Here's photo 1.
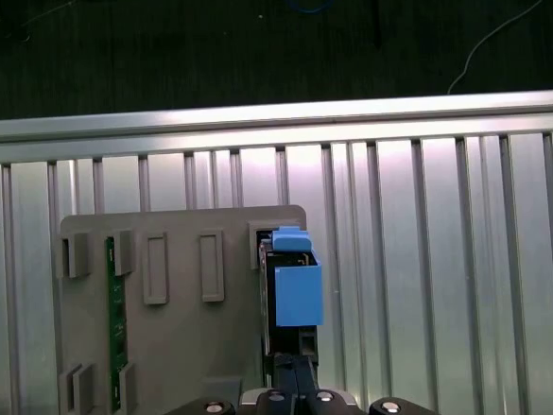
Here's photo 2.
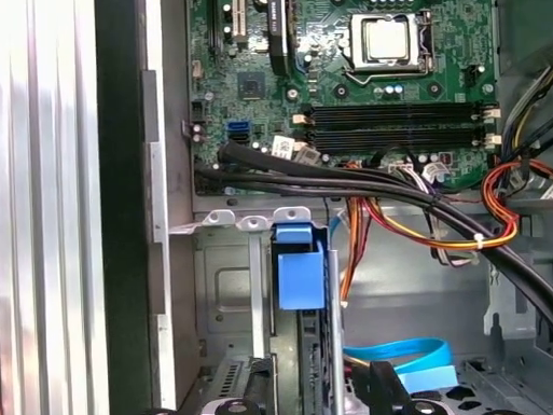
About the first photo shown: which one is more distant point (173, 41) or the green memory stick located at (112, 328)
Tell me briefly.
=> Point (173, 41).
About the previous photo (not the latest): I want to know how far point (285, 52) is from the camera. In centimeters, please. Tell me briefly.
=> It's roughly 112.4 cm from the lens.
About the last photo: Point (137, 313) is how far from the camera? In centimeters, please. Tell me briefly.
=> Approximately 18.4 cm.
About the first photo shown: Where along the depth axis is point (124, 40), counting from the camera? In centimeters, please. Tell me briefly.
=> 110.0 cm from the camera.
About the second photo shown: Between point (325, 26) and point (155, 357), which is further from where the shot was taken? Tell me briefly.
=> Point (325, 26) is further.
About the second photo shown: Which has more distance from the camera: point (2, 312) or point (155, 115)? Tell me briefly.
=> Point (2, 312) is further.
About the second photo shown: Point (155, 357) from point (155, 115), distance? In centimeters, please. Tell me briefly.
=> approx 10.6 cm
